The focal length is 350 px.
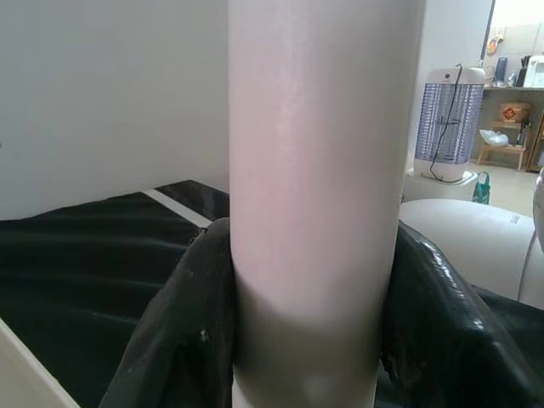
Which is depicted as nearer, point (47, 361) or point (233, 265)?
point (233, 265)

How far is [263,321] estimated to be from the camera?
0.066m

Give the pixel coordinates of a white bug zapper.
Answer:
(450, 118)

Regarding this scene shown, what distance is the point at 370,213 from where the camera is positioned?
6.1 cm

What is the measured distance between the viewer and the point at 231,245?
0.070 meters

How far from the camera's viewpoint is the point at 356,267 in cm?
6.2

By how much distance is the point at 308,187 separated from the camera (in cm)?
5.8

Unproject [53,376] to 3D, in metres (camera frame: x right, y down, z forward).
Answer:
(-0.160, 0.130, 0.251)

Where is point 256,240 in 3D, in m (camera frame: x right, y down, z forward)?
(-0.003, 0.007, 0.063)

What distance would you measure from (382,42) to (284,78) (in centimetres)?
1.7

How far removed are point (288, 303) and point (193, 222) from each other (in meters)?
0.477

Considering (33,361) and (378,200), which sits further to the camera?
(33,361)

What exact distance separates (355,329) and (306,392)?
1.7 cm

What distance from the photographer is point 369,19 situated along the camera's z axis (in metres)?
0.054

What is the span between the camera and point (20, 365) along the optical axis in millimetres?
259

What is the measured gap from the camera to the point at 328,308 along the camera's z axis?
2.46 inches
